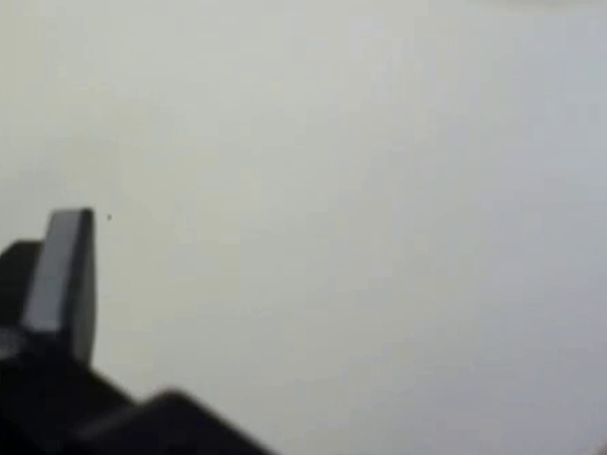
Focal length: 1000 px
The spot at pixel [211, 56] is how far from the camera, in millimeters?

386mm

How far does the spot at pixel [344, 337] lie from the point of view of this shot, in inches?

15in

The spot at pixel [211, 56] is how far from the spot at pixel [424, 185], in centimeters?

10cm

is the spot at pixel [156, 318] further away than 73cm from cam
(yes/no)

no

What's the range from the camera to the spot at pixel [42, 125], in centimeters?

38cm

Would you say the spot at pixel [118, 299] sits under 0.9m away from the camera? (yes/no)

yes

